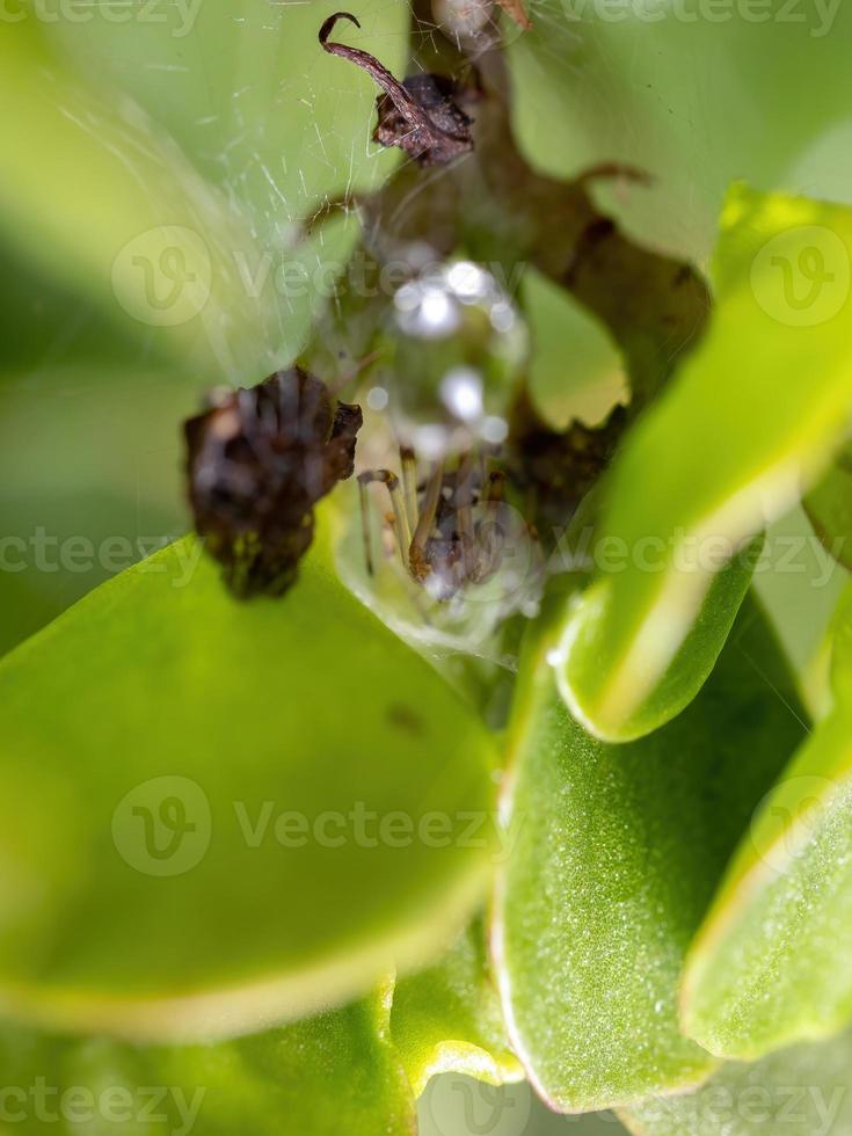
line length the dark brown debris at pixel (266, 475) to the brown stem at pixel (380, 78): 1.2 cm.
